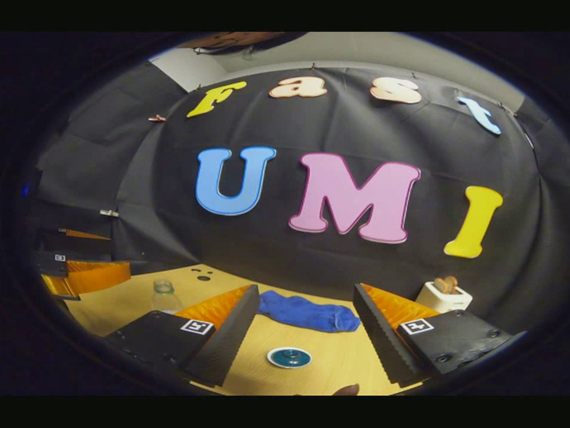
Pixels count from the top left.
* **the point at (300, 220) depth value:** 57.7 cm
* **depth to the point at (284, 244):** 60.9 cm
* **distance camera to the point at (289, 122):** 57.3 cm
* **the point at (356, 204) or the point at (244, 214) farther away:** the point at (244, 214)
* **the point at (383, 112) distance from lens:** 45.9 cm
* **the point at (295, 167) camera distance:** 57.4 cm
